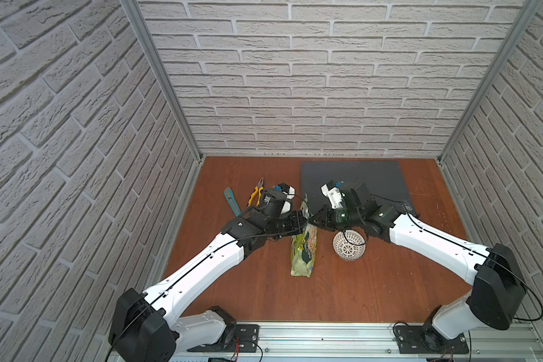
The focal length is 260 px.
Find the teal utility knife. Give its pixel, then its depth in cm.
(231, 197), 106.5 cm
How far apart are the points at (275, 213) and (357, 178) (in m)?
0.583
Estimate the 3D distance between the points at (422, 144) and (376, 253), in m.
0.604
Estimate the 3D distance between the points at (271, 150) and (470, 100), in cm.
86.9
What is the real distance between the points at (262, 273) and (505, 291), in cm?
67.7
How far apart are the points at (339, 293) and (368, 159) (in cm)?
64.5
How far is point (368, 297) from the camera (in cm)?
84.2
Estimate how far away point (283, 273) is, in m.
0.886
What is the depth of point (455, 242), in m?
0.493
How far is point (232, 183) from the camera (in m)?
1.134
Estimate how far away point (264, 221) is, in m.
0.591
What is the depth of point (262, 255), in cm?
92.2
